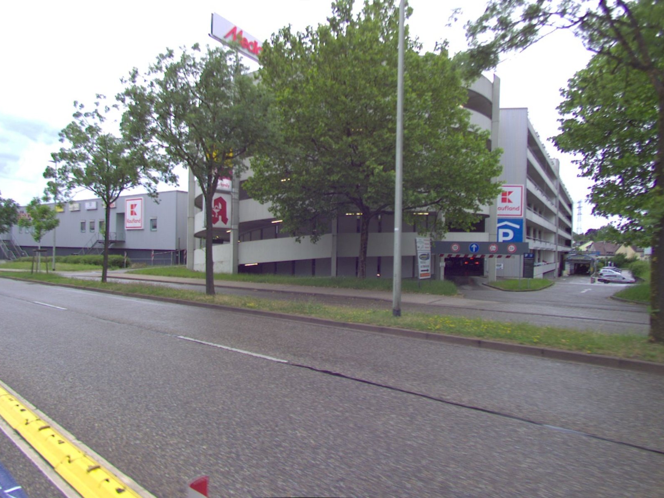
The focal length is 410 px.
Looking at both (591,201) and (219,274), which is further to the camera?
(219,274)

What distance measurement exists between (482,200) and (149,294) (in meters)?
14.2

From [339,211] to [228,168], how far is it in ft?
36.6

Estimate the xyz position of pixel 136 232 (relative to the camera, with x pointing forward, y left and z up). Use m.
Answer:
(52.74, 25.66, 2.13)

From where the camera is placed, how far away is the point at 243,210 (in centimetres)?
2862

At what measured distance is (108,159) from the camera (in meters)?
18.3

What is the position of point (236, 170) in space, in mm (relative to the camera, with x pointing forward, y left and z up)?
(12801, 2997, 2391)

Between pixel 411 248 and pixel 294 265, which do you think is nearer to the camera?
pixel 411 248

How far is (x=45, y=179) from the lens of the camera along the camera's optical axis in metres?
18.0

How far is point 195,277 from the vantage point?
27.6 metres

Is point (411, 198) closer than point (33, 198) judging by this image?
Yes

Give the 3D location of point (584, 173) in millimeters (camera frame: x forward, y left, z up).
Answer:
(19022, -11098, 3228)

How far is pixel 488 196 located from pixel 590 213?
12.3ft

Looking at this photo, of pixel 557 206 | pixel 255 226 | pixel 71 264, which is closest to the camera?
pixel 255 226

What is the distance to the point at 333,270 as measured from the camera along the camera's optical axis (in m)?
31.3

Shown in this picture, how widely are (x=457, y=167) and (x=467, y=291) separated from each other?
6525mm

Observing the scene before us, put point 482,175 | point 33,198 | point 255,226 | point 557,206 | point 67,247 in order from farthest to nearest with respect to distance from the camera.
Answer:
1. point 557,206
2. point 67,247
3. point 255,226
4. point 33,198
5. point 482,175

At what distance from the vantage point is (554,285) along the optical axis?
2956 cm

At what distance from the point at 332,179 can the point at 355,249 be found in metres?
10.5

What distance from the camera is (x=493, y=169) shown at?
17.9 meters

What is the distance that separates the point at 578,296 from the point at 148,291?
17.5m

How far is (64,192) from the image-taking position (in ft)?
65.4

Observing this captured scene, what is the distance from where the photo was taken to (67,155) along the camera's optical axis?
717 inches
